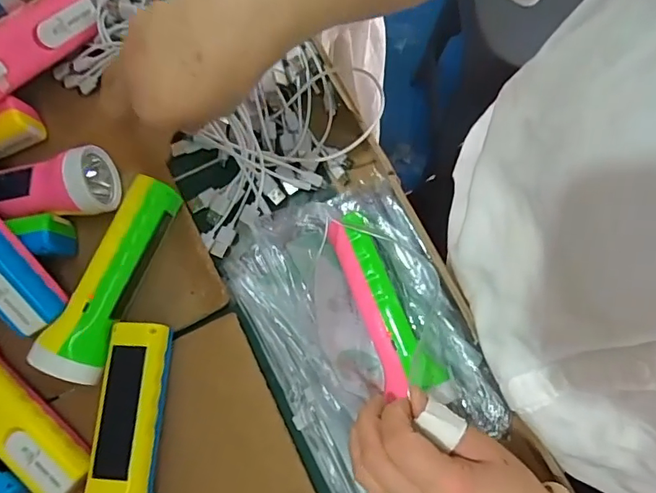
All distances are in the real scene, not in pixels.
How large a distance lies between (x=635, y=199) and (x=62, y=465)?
411 millimetres

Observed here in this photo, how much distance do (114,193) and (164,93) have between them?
14.8 cm

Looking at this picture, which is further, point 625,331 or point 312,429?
point 312,429

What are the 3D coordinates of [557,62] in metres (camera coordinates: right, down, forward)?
(0.133, -0.106, 0.282)

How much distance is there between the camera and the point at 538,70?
1.002 feet

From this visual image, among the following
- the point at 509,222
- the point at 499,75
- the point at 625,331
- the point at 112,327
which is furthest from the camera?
the point at 499,75

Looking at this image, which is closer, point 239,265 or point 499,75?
point 239,265

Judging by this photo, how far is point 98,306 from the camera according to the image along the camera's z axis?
377mm

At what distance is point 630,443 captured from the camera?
29.6 cm

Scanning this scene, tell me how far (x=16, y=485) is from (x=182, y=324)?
0.162m

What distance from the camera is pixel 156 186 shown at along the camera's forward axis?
1.284 ft

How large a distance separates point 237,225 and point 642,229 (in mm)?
308

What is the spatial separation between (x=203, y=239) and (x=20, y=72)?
7.58 inches

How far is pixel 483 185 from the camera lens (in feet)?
1.179

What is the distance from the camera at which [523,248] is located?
0.323 meters

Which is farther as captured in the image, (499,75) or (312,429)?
(499,75)

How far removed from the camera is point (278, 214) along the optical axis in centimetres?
43.1

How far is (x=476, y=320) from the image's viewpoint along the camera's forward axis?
1.185 ft

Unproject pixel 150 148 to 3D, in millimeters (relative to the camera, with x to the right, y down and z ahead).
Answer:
(-155, -85, 439)

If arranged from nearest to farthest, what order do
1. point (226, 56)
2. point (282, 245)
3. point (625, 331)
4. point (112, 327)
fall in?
point (625, 331), point (226, 56), point (112, 327), point (282, 245)

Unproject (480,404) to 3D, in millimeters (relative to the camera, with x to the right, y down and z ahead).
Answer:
(122, 127, 383)

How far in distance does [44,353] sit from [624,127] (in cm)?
39.2

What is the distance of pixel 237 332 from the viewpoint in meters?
0.403
